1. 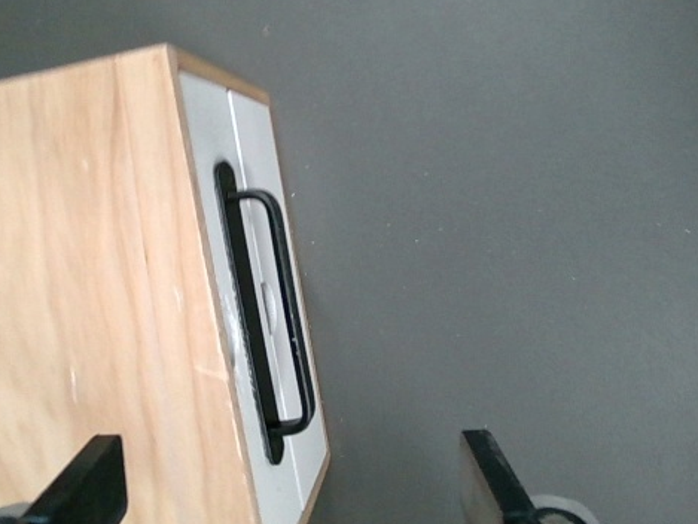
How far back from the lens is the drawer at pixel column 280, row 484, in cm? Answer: 40 centimetres
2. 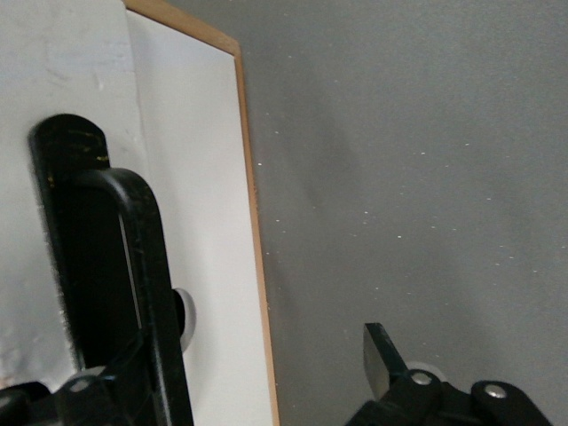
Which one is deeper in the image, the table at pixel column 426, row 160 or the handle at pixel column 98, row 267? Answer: the table
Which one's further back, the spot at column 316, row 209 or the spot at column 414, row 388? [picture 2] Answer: the spot at column 316, row 209
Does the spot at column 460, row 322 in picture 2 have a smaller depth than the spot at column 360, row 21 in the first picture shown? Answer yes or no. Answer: yes
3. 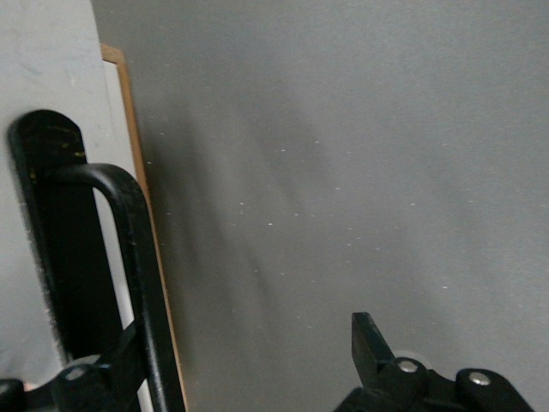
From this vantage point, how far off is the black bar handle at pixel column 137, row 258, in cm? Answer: 12 centimetres
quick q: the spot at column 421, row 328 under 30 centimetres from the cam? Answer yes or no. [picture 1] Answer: no
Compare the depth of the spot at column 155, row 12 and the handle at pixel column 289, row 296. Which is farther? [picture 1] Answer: the spot at column 155, row 12
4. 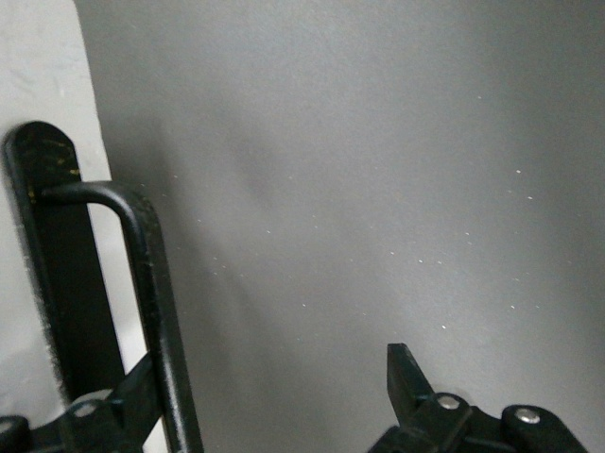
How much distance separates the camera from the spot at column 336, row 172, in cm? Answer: 28 centimetres
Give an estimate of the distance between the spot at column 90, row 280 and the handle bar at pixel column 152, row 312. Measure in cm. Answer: 4 centimetres
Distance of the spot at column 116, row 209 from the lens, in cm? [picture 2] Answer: 14 centimetres
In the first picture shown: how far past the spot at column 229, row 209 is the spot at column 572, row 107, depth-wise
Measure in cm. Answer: 12 centimetres
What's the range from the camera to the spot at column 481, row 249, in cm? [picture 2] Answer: 23 centimetres
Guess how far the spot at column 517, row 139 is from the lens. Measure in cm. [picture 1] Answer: 49 centimetres
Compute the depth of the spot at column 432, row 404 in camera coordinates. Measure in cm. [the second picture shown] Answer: 9 centimetres
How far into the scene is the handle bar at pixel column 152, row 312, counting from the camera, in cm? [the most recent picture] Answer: 12 centimetres
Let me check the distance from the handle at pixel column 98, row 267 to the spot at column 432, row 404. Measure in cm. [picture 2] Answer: 13 centimetres
